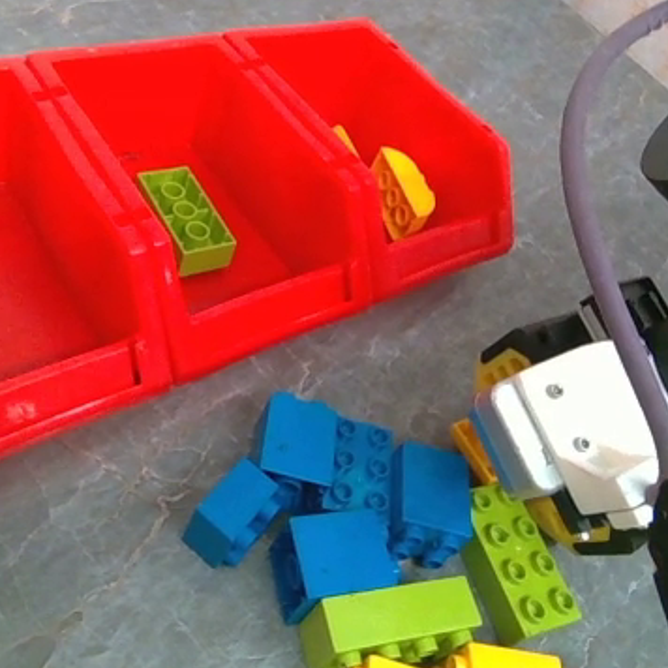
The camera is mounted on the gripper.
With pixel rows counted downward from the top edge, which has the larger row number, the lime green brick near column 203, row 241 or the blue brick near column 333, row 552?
The blue brick
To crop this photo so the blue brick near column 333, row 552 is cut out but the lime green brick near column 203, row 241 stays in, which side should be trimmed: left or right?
Right
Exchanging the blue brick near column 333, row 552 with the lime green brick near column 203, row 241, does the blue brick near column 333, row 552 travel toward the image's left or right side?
Left
